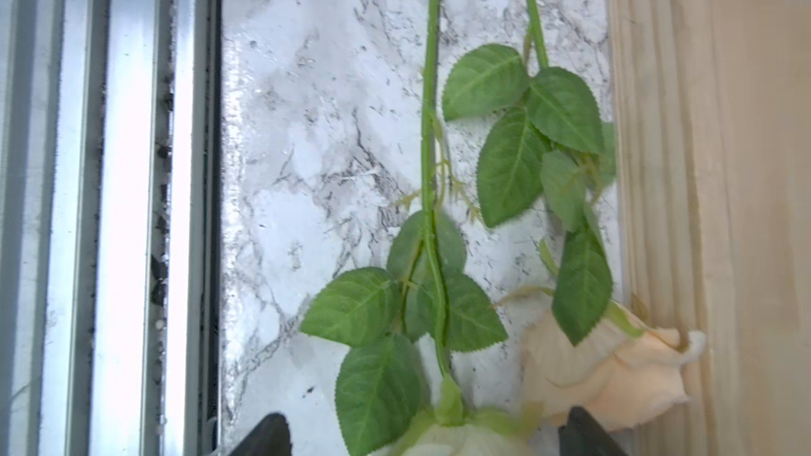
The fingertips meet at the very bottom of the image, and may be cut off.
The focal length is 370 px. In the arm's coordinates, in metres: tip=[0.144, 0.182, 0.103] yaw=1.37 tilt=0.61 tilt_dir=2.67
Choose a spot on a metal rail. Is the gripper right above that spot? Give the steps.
Metal rail: pixel (129, 190)
Where the gripper would land: (394, 362)
Error right in the picture ≈ -0.125 m
Error up in the picture ≈ 0.074 m
Picture right, in the arm's axes = (cos(yaw), sin(yaw)) = (cos(1.37), sin(1.37)) = (0.199, 0.980)
Picture up, in the arm's axes = (-sin(yaw), cos(yaw)) = (-0.980, 0.199)
Move = error right · picture right + error up · picture up = -0.125 · (0.199, 0.980) + 0.074 · (-0.980, 0.199) = (-0.097, -0.108) m
Target = tip + move = (0.144, 0.182) + (-0.097, -0.108) = (0.047, 0.074) m
Length of the move = √((-0.097)² + (-0.108)²) = 0.145 m
Lined up (within 0.02 m)? 0.145 ≥ 0.02, so no
